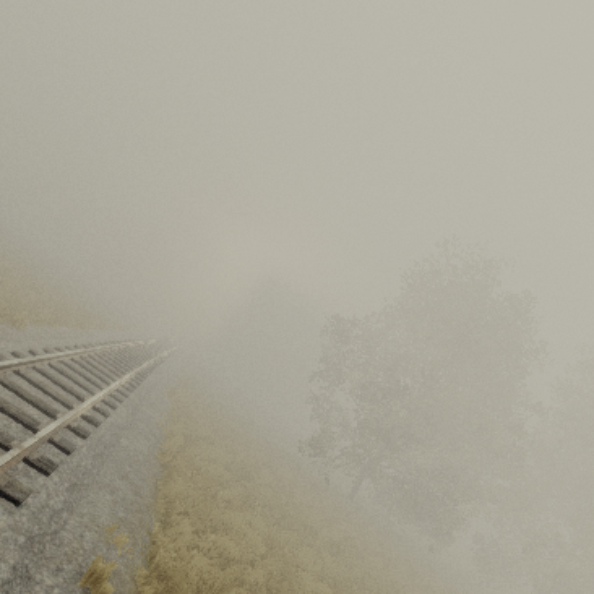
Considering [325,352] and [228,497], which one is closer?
[228,497]

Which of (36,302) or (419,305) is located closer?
(36,302)

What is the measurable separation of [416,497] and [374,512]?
10.2 m

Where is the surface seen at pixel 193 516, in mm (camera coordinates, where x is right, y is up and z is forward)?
(-2092, -4506, 10192)

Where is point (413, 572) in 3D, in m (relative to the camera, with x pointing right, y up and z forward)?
(5.45, -12.97, 23.35)

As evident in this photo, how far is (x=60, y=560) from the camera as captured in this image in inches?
216

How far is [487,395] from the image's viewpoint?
31564 mm

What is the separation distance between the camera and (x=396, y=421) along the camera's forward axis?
29.3 m

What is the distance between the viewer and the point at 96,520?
22.8 ft

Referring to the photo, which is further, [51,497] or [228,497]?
[228,497]

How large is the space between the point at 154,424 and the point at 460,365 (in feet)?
76.5

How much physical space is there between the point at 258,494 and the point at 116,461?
7819 mm

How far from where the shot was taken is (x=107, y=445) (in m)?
10.1

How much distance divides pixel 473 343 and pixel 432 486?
8260 millimetres

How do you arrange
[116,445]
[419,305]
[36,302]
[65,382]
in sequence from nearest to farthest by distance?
[116,445], [65,382], [36,302], [419,305]

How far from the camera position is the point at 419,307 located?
1314 inches

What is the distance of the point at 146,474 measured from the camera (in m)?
10.5

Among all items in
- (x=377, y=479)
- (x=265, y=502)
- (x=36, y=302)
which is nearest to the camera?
(x=265, y=502)

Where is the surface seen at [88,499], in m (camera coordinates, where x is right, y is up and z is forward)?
(-3.07, -3.00, 7.40)

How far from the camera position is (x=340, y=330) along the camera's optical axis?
106 ft
